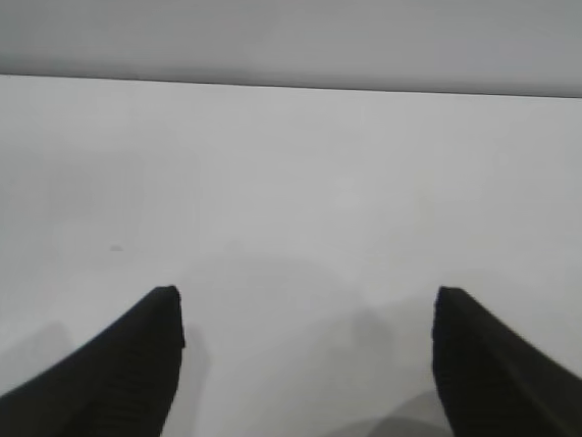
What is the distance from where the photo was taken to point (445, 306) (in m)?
0.112

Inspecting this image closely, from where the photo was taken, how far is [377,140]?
36.9cm

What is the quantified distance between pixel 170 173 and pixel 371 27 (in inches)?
7.44

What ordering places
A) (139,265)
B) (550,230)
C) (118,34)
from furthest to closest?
(550,230) > (118,34) > (139,265)

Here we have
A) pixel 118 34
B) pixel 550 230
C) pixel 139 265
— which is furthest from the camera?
pixel 550 230

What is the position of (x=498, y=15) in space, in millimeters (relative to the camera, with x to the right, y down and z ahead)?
(163, -158, 404)

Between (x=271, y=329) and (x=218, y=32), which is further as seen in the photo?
(x=218, y=32)

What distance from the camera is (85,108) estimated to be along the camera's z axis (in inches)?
10.68

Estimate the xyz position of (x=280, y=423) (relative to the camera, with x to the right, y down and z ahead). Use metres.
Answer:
(-0.005, 0.098, 0.258)

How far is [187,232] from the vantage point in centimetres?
27.2

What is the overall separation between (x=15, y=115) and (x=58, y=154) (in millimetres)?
26

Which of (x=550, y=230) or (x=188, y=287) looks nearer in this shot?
(x=188, y=287)

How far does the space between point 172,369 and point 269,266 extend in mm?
172

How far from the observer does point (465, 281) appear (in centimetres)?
35.8

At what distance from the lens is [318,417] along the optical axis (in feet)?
0.880

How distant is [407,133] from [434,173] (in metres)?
0.036

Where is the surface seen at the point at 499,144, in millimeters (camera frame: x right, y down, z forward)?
(178, -63, 443)

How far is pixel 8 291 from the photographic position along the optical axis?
22.4 centimetres

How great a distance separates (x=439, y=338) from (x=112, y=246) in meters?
0.178

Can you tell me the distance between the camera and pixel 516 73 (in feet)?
1.615

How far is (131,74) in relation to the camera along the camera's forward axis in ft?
1.123
